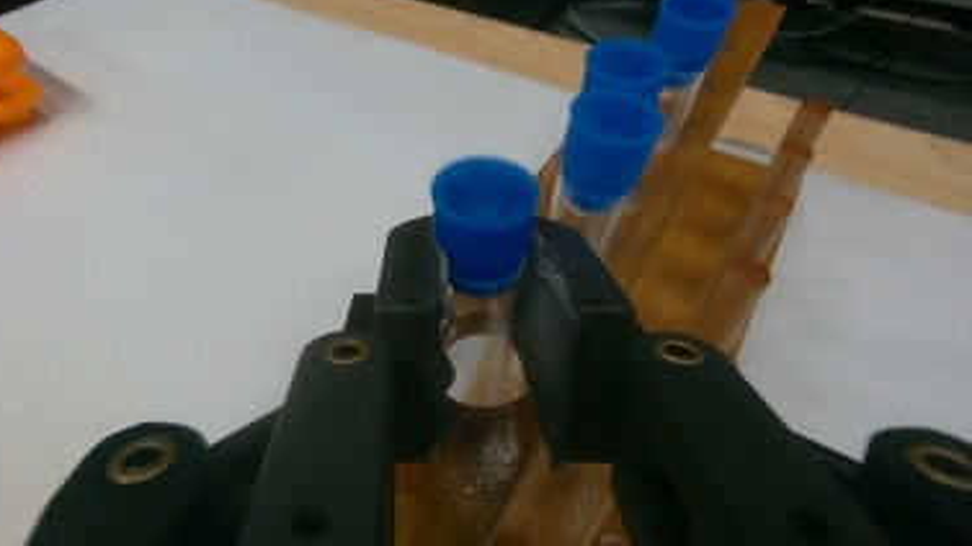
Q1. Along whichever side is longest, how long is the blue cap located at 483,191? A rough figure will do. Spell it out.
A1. two centimetres

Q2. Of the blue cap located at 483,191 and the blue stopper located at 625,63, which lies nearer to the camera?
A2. the blue cap

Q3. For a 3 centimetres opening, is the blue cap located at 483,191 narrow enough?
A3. yes

